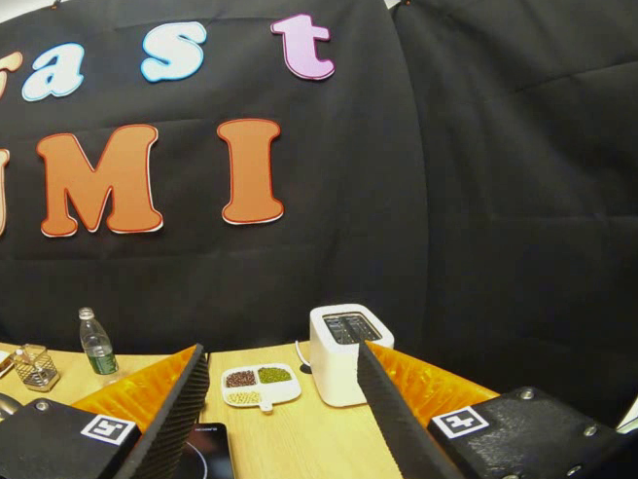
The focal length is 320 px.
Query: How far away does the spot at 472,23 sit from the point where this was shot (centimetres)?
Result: 63.2
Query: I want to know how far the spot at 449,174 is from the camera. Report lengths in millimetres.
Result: 871
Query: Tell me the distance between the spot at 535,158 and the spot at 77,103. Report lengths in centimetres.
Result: 122.7
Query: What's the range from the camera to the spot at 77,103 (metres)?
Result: 0.592
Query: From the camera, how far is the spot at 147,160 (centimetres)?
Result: 68.9
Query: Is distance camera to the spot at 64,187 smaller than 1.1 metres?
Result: Yep.
